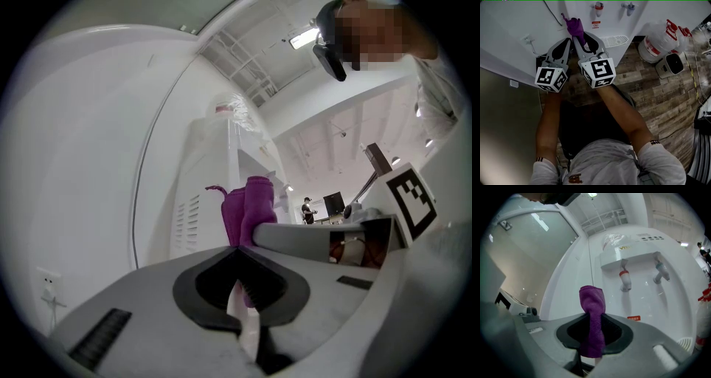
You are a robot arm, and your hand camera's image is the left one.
Input: Does the spot at [170, 240] lie farther from the camera than the dark screen near [333, 203]?
Output: no
Input: Does the spot at [332, 143] lie farther from the camera than the spot at [279, 259]?
Output: yes
Input: Does the spot at [217, 261] lie farther from the camera than the spot at [287, 110]?
Output: no
Input: Does the spot at [223, 130] lie farther from the camera than the spot at [320, 140]?
Output: no
Input: How distant is the dark screen near [333, 203] from the spot at [320, 140]?
Output: The spot at [320, 140] and the dark screen near [333, 203] sit about 247.0 centimeters from each other.
